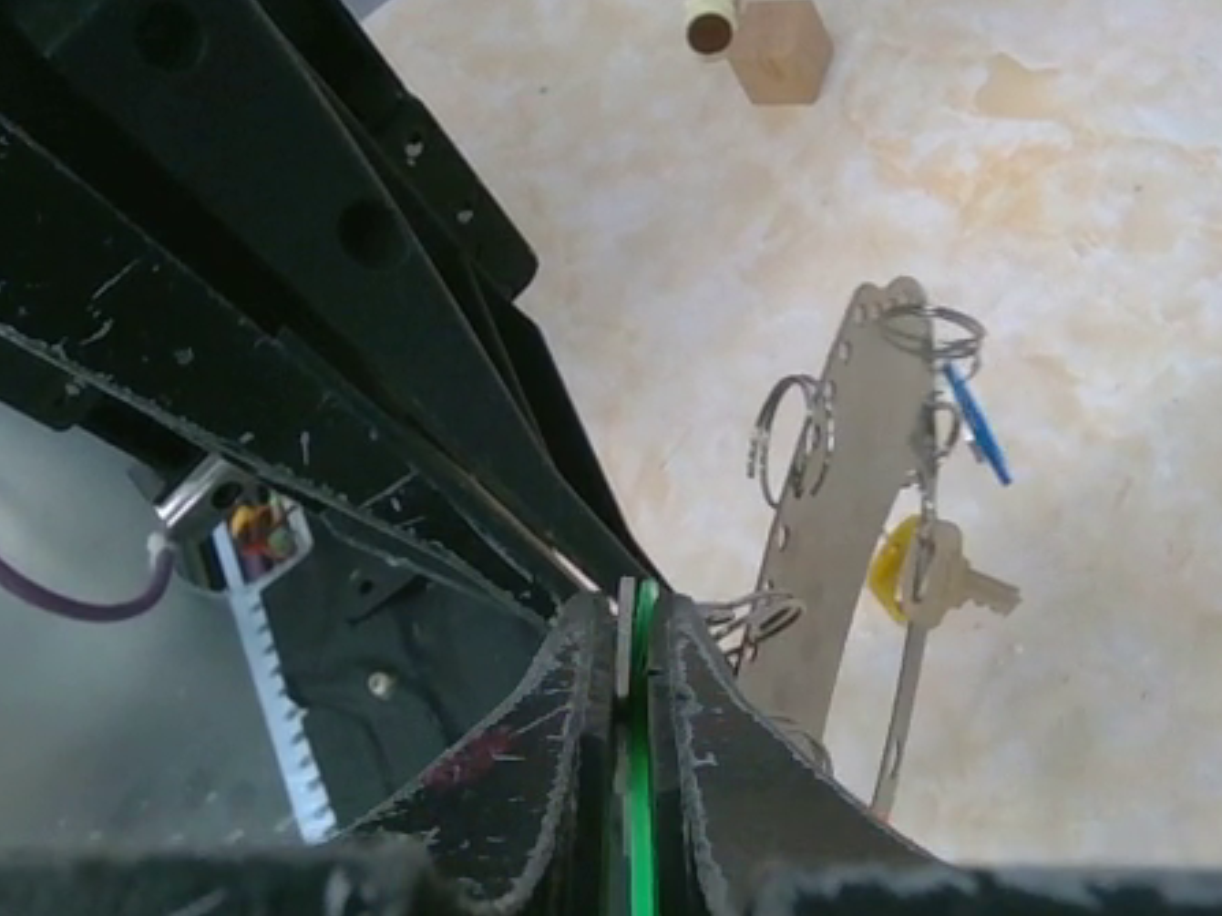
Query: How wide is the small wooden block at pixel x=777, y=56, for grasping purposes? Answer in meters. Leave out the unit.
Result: 0.043
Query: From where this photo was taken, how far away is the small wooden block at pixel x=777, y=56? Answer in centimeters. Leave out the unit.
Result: 47.1
